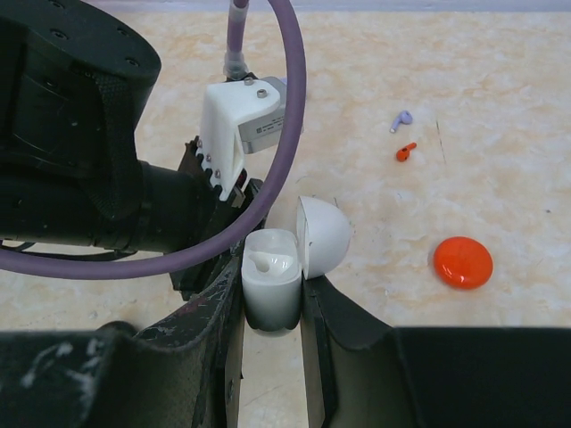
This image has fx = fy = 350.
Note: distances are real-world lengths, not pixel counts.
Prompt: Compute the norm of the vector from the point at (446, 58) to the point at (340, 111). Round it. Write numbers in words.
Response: Seven inches

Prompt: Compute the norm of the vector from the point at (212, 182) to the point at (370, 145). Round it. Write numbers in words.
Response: Ten inches

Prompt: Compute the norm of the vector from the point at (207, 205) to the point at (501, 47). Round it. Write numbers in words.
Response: Nineteen inches

